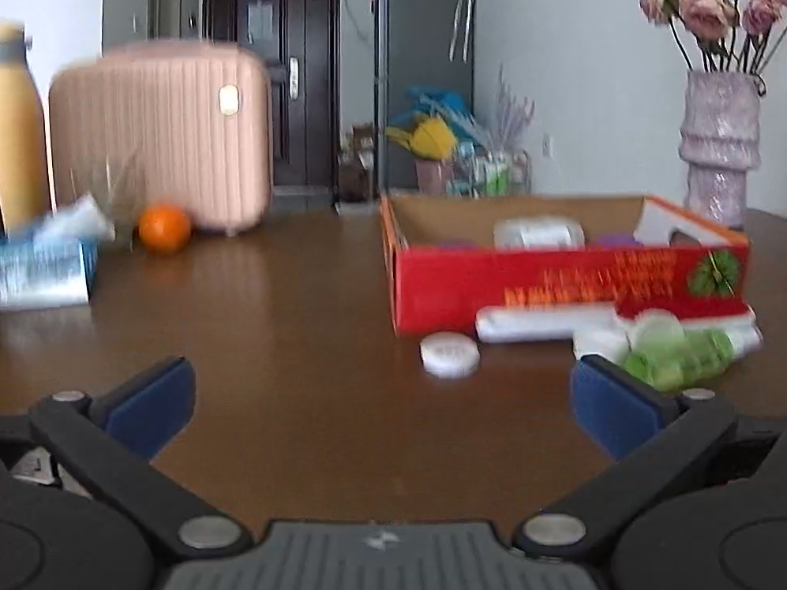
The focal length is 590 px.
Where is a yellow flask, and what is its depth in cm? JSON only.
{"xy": [9, 123], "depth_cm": 69.6}
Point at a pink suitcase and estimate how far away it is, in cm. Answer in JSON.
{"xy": [163, 133], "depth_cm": 71.0}
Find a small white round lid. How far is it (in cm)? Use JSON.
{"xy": [450, 356], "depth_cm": 40.4}
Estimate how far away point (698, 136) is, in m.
0.798
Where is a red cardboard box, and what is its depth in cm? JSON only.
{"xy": [570, 287], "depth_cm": 45.2}
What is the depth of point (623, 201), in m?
0.668
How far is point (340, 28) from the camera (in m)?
4.810
